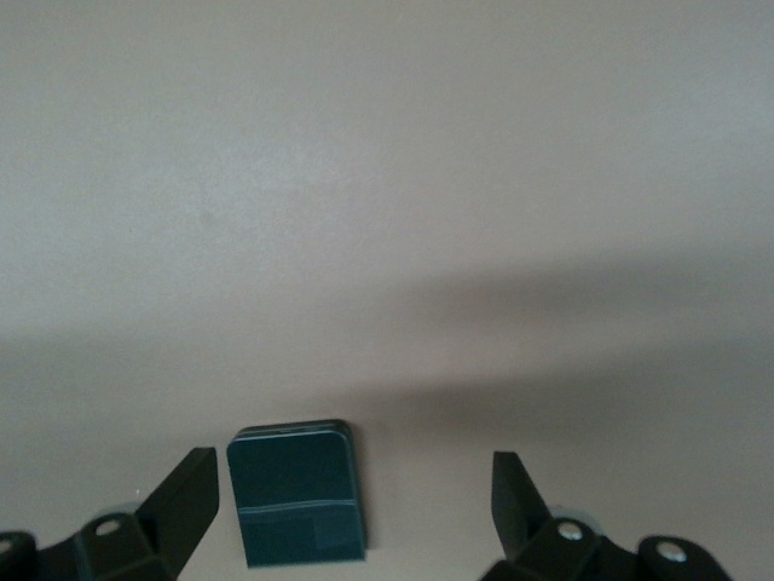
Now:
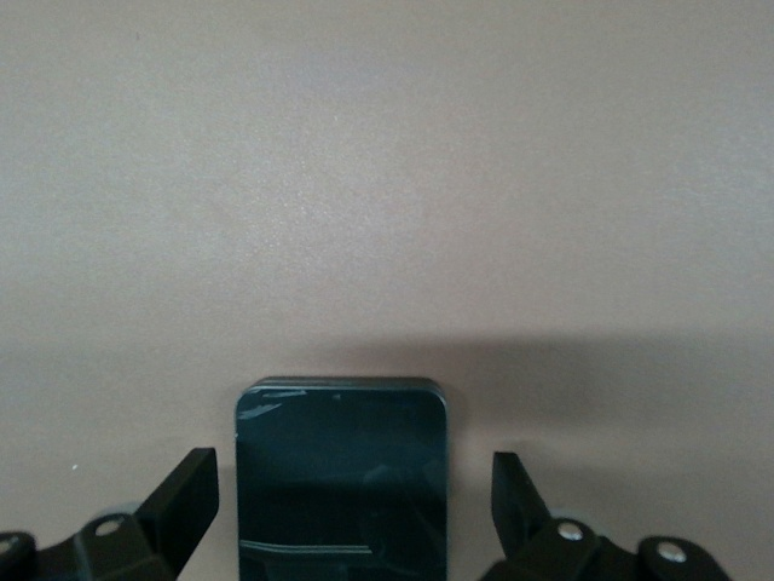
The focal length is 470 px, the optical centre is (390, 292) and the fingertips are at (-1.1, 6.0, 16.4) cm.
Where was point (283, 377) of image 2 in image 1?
[264, 426]
